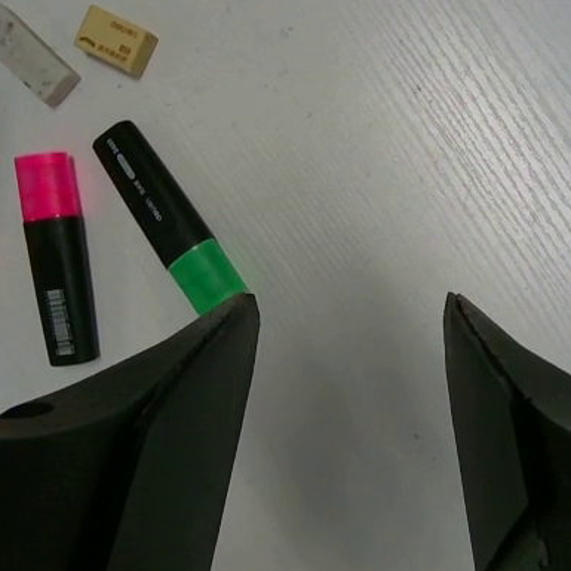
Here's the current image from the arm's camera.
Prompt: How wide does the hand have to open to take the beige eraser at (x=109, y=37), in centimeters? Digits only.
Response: 2.1

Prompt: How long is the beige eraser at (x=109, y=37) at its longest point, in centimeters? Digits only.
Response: 3.6

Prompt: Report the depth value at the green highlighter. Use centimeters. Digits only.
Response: 27.1

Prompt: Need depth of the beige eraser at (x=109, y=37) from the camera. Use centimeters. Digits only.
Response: 27.7

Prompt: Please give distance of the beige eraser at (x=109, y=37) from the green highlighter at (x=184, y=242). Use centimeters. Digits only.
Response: 10.6

